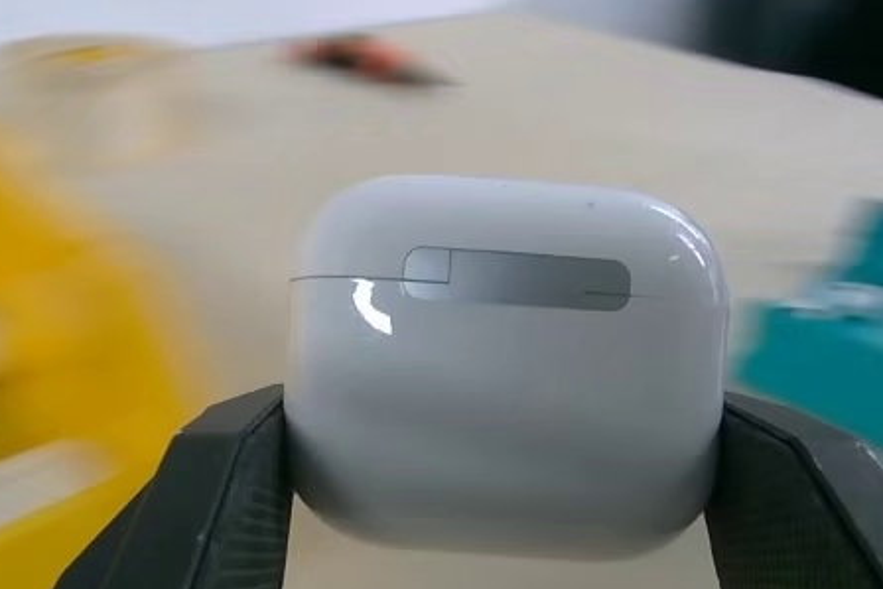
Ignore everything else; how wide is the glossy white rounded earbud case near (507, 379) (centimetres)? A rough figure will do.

5 cm

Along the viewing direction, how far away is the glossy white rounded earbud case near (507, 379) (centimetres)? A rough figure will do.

9 cm

